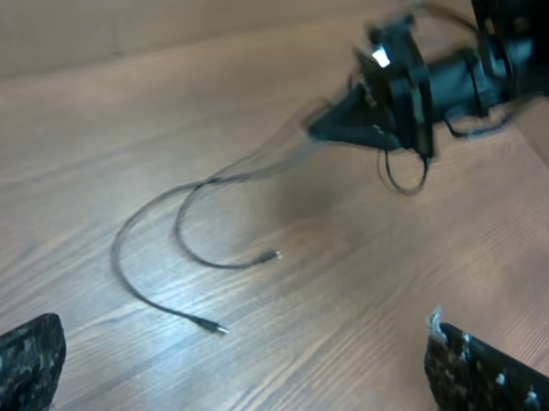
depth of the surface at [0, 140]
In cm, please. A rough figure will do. 48 cm
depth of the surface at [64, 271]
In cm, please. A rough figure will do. 45 cm
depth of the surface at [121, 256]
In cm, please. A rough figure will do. 48 cm
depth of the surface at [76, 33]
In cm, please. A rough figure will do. 51 cm
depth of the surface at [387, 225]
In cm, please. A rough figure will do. 64 cm
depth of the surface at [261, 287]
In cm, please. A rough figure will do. 52 cm
